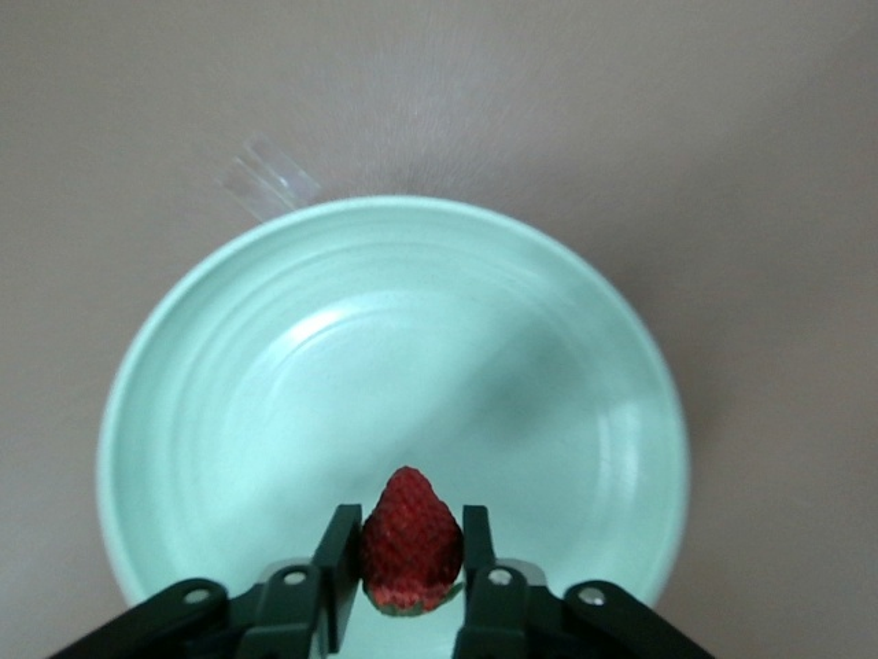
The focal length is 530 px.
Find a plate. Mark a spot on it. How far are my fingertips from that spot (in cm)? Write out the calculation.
Where the fingertips would meet: pixel (409, 536), depth ≈ 16.4 cm
Plate: pixel (206, 357), depth ≈ 17.9 cm
Forward = object depth - fingertip depth = 17.9 - 16.4 = 1.5 cm
Right of the fingertips ≈ -7.0 cm
Down from the fingertips ≈ -5.5 cm
Distance = sqrt(forward^2 + right^2 + down^2) = sqrt(1.5^2 + (-7.0)^2 + (-5.5)^2) = 9.0 cm
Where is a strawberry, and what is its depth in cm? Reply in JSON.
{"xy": [408, 538], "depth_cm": 14.0}
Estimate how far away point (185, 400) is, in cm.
18.1
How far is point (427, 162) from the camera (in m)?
0.19
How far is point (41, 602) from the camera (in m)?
0.21
